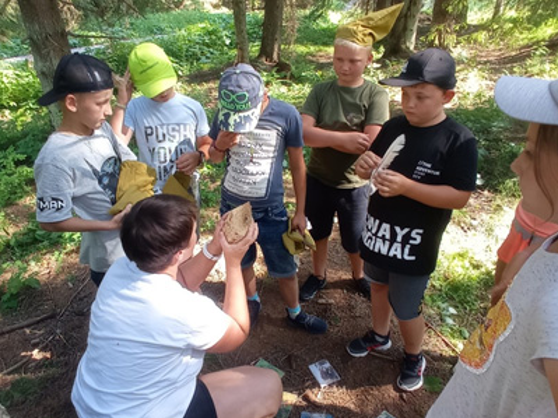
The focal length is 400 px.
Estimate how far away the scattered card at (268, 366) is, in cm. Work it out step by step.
Opposite edges: (254, 361), (284, 375)
Real span ≈ 23.9 cm
Span in the image = √((284 - 254)² + (375 - 361)²) = 33 px
Depth = focal length · real span / span in the image = 400 · 23.9 / 33 = 289.7 cm
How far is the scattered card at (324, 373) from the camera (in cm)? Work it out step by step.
Opposite edges: (316, 361), (332, 385)
Real span ≈ 20.0 cm
Span in the image = √((332 - 316)² + (385 - 361)²) = 29 px
Depth = focal length · real span / span in the image = 400 · 20.0 / 29 = 275.9 cm
